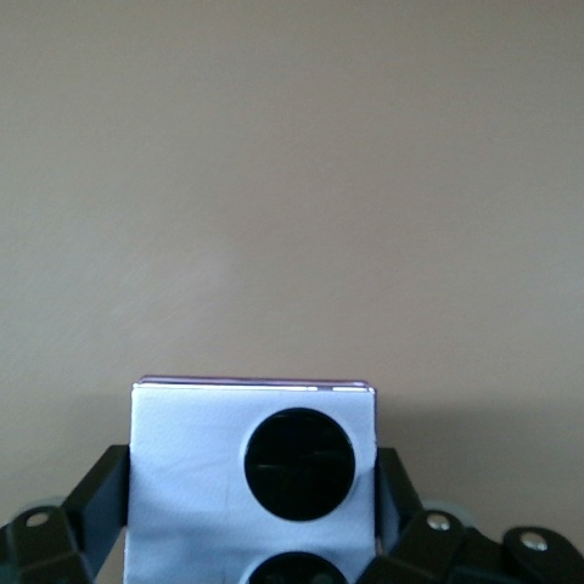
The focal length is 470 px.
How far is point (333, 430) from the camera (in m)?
0.137
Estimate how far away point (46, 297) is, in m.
0.199
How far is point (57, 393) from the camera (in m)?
0.194
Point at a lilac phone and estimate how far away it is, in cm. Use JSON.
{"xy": [253, 482], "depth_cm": 13.5}
